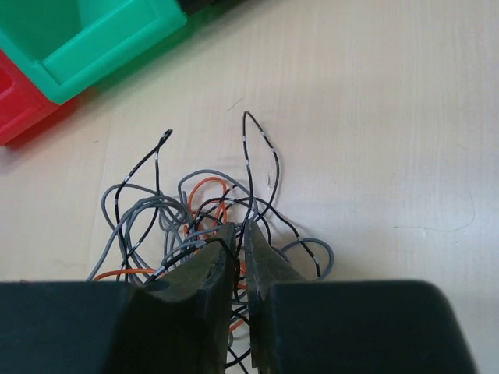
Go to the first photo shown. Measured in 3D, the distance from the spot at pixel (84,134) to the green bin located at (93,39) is 80 mm.
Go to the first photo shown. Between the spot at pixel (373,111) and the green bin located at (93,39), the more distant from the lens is the green bin located at (93,39).
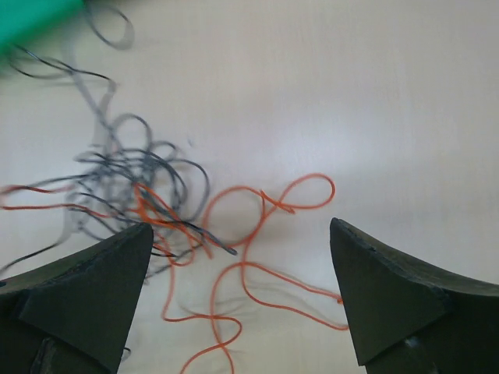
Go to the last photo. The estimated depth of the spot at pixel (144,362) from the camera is 232 mm.
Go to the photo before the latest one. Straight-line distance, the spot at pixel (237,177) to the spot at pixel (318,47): 91 mm.
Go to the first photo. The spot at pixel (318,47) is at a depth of 182 mm.
